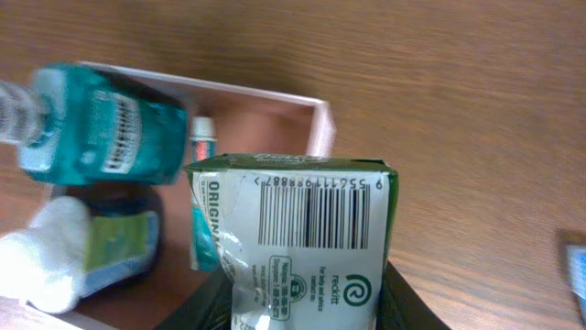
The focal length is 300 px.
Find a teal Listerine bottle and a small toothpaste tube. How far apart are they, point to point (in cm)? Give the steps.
Teal Listerine bottle: pixel (94, 126), depth ≈ 19.2 cm
Small toothpaste tube: pixel (202, 147), depth ≈ 28.0 cm
Difference across the image ≈ 4.5 cm
Depth difference = 28.0 − 19.2 = 8.8 cm
Straight-line distance = √(difference across the image² + depth difference²) = √(4.5² + 8.8²) = 9.9 cm
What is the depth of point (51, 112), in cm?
17.2
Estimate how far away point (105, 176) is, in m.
0.215
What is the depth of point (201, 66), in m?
0.308
